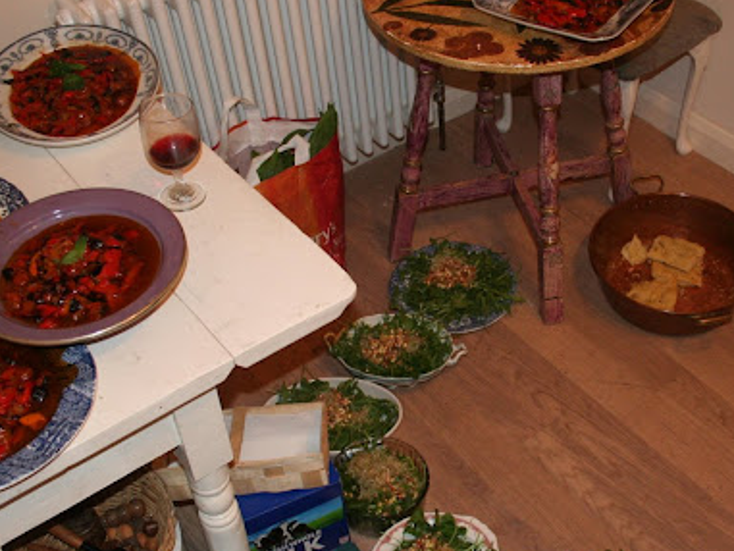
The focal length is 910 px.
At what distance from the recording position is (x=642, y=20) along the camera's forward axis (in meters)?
2.32

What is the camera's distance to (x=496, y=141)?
3.02m

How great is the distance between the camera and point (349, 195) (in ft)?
10.6

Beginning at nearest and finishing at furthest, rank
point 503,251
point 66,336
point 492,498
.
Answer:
point 66,336
point 492,498
point 503,251

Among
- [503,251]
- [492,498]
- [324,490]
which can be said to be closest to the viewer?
[324,490]

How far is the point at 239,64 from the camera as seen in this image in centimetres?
267

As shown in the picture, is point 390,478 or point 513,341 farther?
point 513,341

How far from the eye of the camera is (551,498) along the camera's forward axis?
2335 millimetres

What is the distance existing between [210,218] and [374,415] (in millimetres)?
912

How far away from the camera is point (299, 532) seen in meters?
2.02

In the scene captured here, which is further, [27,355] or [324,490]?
[324,490]

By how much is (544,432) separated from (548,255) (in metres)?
0.53

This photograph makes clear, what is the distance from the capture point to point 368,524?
2224mm

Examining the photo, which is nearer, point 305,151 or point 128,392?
point 128,392

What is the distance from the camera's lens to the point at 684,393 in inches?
99.6

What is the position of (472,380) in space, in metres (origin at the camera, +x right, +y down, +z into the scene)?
(0.31, 0.31, 2.62)

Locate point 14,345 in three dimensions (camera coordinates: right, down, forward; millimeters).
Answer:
(-543, 109, 1475)

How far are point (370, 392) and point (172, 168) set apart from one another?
3.23 ft

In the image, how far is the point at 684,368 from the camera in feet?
8.50

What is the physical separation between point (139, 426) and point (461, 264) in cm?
152

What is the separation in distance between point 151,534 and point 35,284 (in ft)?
2.13

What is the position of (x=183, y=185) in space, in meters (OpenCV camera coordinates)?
(-0.34, -0.17, 1.73)

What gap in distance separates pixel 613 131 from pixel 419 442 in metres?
1.13
